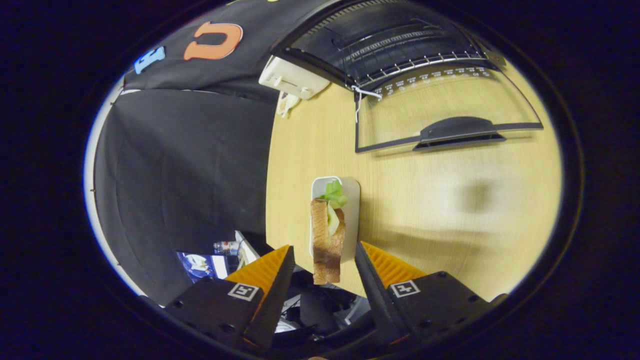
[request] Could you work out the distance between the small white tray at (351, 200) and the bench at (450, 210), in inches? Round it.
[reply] Looks like 6 inches.
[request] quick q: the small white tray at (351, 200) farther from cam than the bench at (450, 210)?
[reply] Yep
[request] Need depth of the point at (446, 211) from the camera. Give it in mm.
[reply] Approximately 152 millimeters.
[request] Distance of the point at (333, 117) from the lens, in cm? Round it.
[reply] Around 33 centimeters.
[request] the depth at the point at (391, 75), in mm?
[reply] The point at (391, 75) sits about 181 millimeters away.
